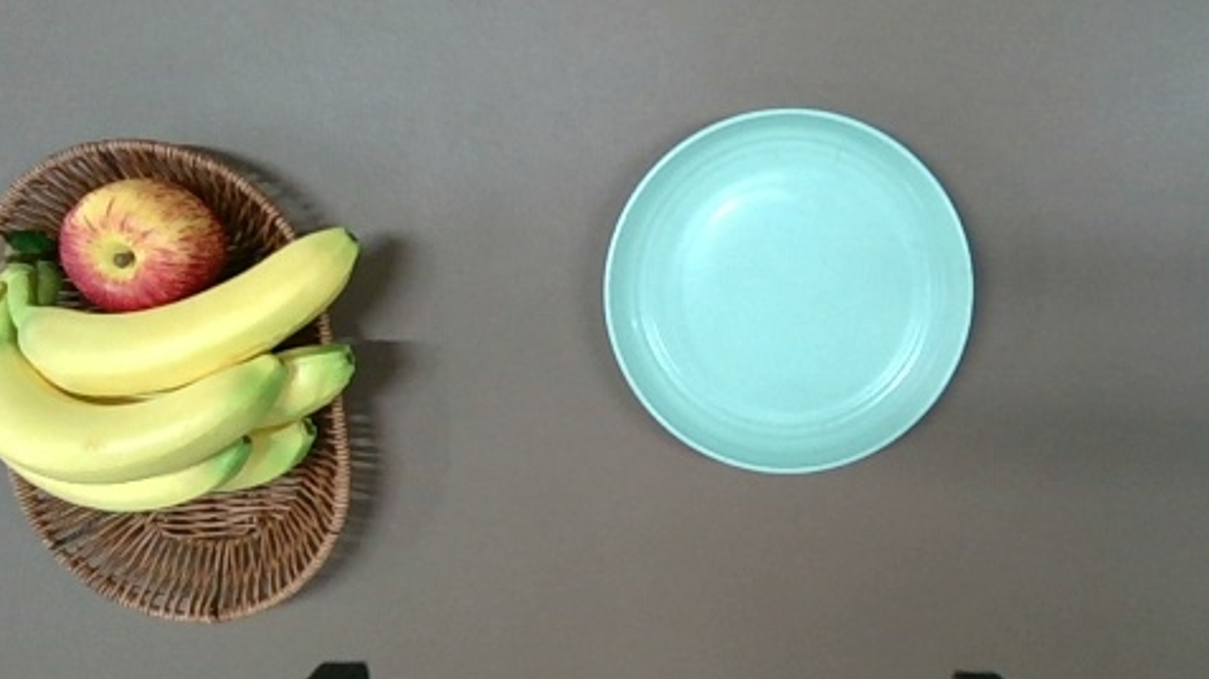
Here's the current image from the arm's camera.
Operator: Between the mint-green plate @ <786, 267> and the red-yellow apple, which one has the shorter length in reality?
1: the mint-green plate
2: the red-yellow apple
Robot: 2
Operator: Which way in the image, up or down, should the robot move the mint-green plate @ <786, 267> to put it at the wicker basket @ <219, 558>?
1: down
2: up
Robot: 1
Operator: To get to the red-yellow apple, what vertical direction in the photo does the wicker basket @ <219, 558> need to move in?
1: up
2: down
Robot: 1
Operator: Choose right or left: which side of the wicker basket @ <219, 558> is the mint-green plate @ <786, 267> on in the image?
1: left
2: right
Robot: 2
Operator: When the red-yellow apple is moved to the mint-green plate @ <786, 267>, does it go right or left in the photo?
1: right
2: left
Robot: 1
